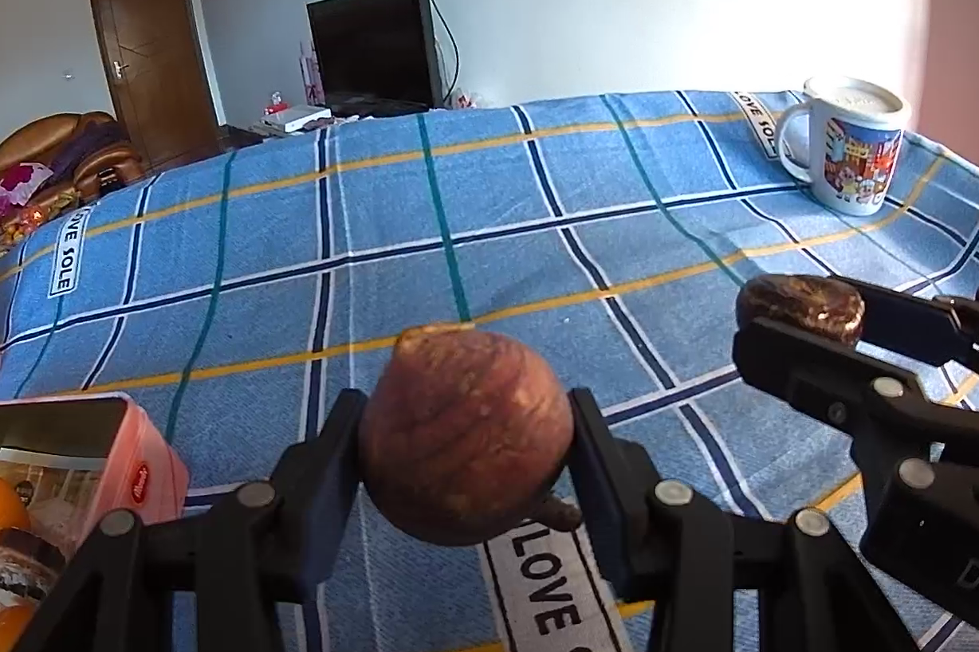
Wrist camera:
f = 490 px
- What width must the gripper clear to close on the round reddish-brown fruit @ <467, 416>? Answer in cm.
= 4.0
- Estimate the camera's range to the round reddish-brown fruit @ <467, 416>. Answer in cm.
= 8.7
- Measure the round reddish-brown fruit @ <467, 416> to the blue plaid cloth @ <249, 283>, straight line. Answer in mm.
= 248
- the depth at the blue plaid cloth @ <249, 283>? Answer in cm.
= 29.2
